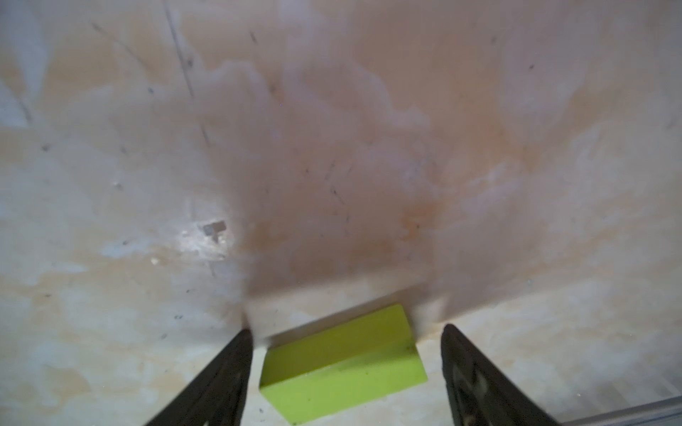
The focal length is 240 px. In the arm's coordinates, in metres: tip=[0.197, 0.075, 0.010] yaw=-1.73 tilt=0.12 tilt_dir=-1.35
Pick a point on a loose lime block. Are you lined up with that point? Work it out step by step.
Loose lime block: at (343, 372)
Where the gripper would land: (343, 346)
Offset right in the image ≈ 0.000 m
Offset up in the image ≈ -0.006 m
Image right, in the arm's axes = (cos(yaw), sin(yaw)) = (cos(-1.73), sin(-1.73)) = (-0.159, -0.987)
Image up, in the arm's axes = (-sin(yaw), cos(yaw)) = (0.987, -0.159)
Move = offset right · image right + offset up · image up = 0.000 · (-0.159, -0.987) + (-0.006) · (0.987, -0.159) = (-0.006, 0.001) m
Target = tip + move = (0.197, 0.075) + (-0.006, 0.001) = (0.191, 0.076) m
Length of the move = √((-0.006)² + 0.001²) = 0.006 m
Lined up (within 0.02 m)? 0.006 < 0.02, so yes
